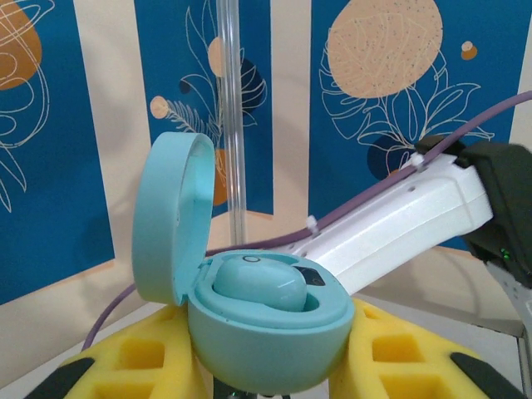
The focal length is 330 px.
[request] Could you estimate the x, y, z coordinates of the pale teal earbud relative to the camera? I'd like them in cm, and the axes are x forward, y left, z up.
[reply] (7.0, 0.1, -1.8)
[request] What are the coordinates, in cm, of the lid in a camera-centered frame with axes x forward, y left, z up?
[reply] (5.9, 1.8, -0.4)
